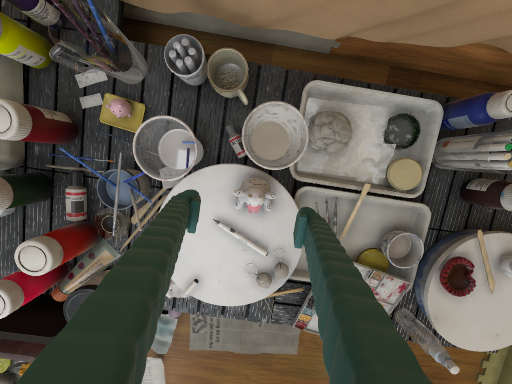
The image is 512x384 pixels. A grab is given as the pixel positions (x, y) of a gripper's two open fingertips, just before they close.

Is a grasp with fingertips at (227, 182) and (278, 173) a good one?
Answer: No

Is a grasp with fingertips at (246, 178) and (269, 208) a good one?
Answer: Yes

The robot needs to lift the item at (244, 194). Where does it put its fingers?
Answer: [[229, 195], [280, 190]]

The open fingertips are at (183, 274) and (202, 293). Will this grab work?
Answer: Yes

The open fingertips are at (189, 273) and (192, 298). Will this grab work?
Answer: No

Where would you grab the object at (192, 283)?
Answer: [[185, 279], [198, 290]]

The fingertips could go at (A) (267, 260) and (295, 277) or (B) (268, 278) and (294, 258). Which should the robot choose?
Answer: A

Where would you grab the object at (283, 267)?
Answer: [[269, 264], [291, 275]]

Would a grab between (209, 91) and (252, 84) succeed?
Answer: Yes

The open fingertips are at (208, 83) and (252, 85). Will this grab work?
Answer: No

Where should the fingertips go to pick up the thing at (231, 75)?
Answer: [[210, 90], [252, 75]]

